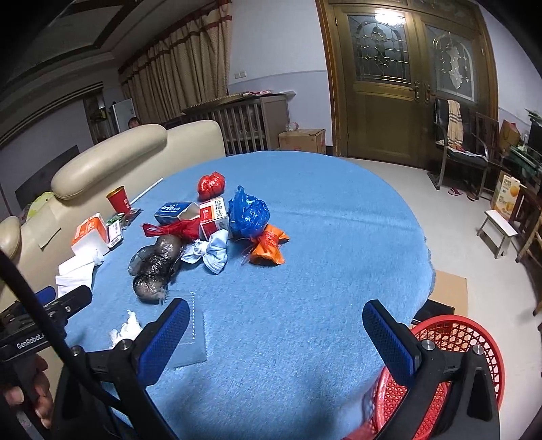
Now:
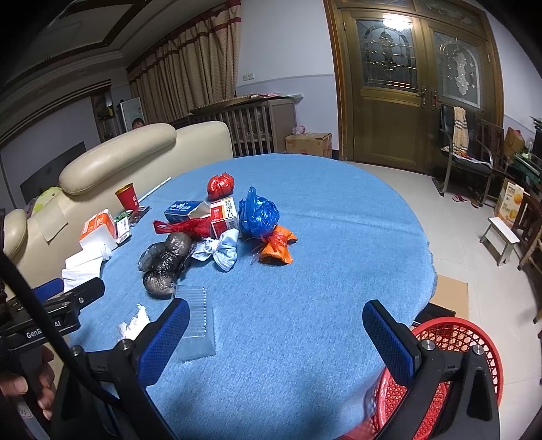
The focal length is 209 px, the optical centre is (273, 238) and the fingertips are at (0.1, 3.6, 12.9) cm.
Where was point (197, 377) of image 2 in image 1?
[188, 384]
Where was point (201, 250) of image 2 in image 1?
[191, 252]
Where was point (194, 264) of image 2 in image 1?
[184, 267]
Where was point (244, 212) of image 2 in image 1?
[232, 212]
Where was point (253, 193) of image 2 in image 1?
[241, 192]
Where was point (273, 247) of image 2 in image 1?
[264, 247]
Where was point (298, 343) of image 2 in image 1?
[291, 347]
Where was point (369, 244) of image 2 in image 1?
[364, 241]
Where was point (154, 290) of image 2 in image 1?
[144, 295]
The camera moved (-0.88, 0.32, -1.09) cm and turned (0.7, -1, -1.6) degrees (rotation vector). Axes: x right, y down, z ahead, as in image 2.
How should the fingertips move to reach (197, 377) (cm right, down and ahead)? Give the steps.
Same point in image 1: (188, 384)
Lens distortion: too large to triangulate
Depth ~ 17.8 cm
Right of the camera ~ -8.3 cm
Down from the camera ~ 15.1 cm
Offset = (right, down, depth) - fingertips = (-8.3, 15.1, 17.8) - (0.1, 3.6, 12.9) = (-8.4, 11.5, 4.9) cm
Between the fingers? no
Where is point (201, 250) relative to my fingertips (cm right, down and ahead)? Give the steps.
Same point in image 1: (191, 252)
Lens distortion: small
Corrected for the turn = (191, 252) rotated by (-0.7, 1, 1.6) degrees = (195, 252)
Parallax in x = 195 - 201 = -6 px, too small to triangulate
Depth ~ 31.8 cm
Right of the camera ~ -11.5 cm
Down from the camera ~ 1.8 cm
Offset = (right, down, depth) - fingertips = (-11.5, 1.8, 31.8) - (0.1, 3.6, 12.9) = (-11.6, -1.8, 18.9) cm
Between the fingers? no
